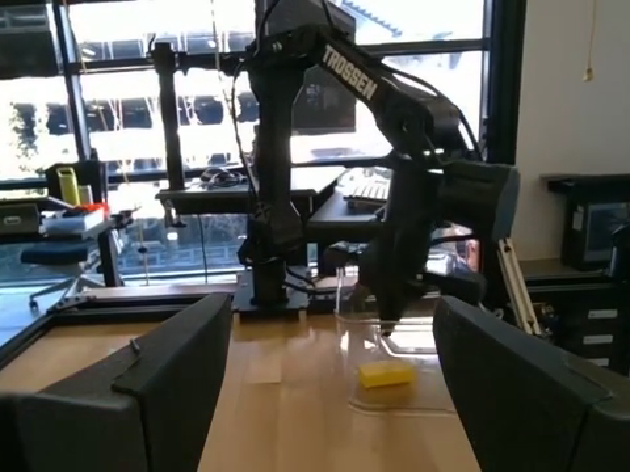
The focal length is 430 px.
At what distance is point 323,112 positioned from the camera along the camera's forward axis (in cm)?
127.2

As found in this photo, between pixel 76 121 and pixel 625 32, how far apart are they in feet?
12.716

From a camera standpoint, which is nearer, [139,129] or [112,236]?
[112,236]

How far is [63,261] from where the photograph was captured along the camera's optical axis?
9.015 ft

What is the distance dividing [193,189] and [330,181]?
449 mm

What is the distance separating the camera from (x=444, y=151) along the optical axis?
1.513 ft

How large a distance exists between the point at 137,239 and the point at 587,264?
3.307m

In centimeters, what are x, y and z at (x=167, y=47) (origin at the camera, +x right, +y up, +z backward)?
(-40.7, 51.8, -114.4)

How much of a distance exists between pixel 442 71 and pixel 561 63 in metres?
0.787

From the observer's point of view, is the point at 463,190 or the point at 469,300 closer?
the point at 463,190

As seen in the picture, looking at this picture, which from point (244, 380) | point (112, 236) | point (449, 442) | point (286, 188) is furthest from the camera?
point (112, 236)

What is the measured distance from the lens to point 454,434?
430mm

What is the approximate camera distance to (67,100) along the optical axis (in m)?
3.088

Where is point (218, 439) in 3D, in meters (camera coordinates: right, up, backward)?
(-0.099, -0.209, -0.426)

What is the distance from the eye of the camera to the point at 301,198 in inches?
45.78

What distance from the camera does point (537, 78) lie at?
3.000m

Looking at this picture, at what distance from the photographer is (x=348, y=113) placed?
53.91 inches

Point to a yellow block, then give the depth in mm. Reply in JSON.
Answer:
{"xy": [387, 375], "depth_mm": 520}
